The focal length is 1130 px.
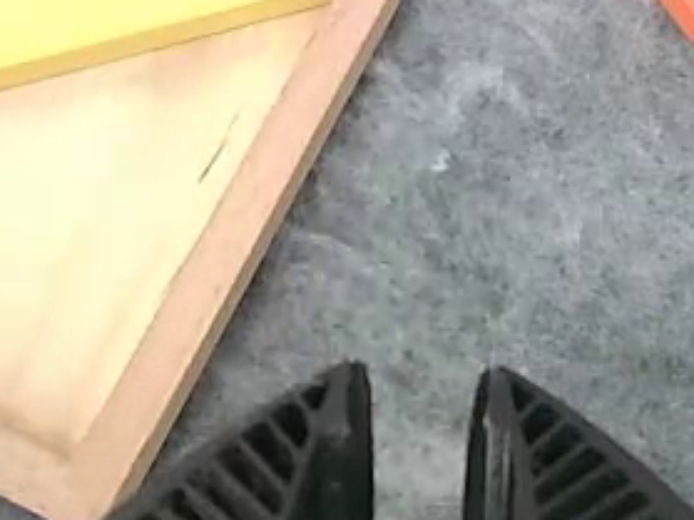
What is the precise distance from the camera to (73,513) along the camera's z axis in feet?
0.629

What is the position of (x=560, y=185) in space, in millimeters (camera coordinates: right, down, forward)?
(40, -14, 210)

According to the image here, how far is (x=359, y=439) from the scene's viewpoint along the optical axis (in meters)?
0.121

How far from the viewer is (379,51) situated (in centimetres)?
21.8

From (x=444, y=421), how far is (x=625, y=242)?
4.8 centimetres

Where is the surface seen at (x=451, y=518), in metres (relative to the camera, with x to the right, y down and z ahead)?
(0.018, 0.044, 0.195)

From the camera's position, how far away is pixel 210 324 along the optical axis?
197 millimetres

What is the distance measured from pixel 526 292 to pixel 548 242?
0.034 feet

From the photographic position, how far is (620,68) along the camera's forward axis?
216mm

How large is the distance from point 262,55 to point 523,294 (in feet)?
0.222

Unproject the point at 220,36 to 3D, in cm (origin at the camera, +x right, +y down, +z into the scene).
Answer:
(-2.4, -4.3, 21.8)

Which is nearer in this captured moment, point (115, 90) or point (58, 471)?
point (58, 471)

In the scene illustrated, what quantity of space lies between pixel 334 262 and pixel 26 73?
0.221ft

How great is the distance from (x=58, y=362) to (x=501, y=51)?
0.101 metres

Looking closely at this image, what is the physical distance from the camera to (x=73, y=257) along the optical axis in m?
0.208

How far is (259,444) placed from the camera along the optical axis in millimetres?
116

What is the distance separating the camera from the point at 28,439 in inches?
7.82

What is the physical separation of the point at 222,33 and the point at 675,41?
0.089 metres

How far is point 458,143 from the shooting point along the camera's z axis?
213 millimetres
